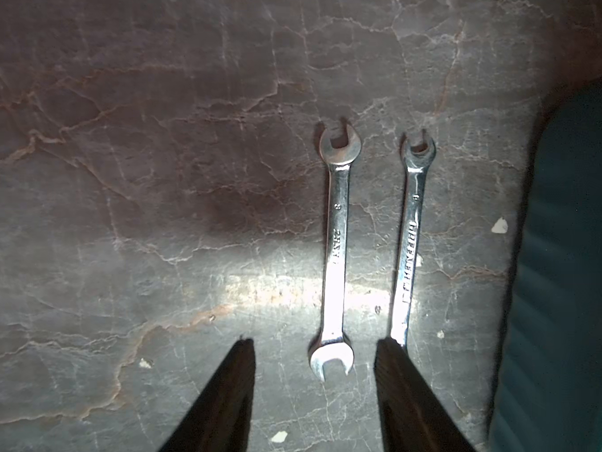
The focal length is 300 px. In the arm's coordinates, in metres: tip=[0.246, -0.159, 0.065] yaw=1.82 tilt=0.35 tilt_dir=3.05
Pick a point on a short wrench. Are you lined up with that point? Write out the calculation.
Short wrench: at (337, 251)
Going straight down, the gripper lands at: (302, 273)
Gap right in the image: about 0.017 m
Gap up in the image: about 0.011 m
Image right, in the arm's axes = (cos(yaw), sin(yaw)) = (cos(1.82), sin(1.82)) = (-0.247, 0.969)
Image up, in the arm's axes = (-sin(yaw), cos(yaw)) = (-0.969, -0.247)
Move = gap right * image right + gap up * image up = 0.017 * (-0.247, 0.969) + 0.011 * (-0.969, -0.247) = (-0.015, 0.014) m
New position = tip + move = (0.246, -0.159) + (-0.015, 0.014) = (0.231, -0.145) m
Distance to move = sqrt((-0.015)^2 + 0.014^2) = 0.021 m
Lined up (within 0.02 m)? 0.021 >= 0.02, so no
